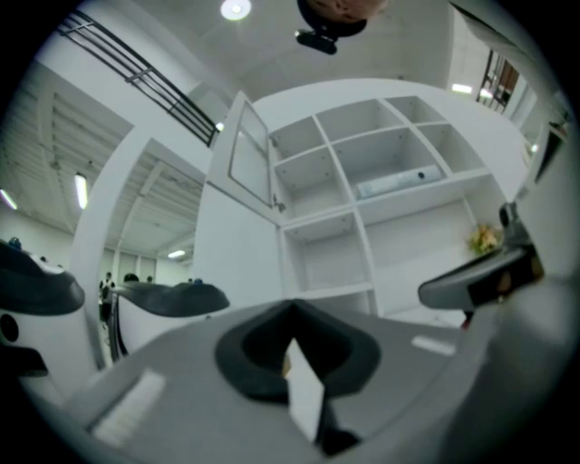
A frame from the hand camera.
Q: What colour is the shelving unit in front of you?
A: White
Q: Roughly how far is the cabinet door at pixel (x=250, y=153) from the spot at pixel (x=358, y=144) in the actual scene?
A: 46.6 centimeters.
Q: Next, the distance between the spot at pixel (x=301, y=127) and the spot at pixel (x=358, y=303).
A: 97.5 centimeters.
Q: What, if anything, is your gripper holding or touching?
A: Nothing that can be clearly made out
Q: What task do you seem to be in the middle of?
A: I seem to be working at a set of shelves with an open door, though the exact task isn't clear.
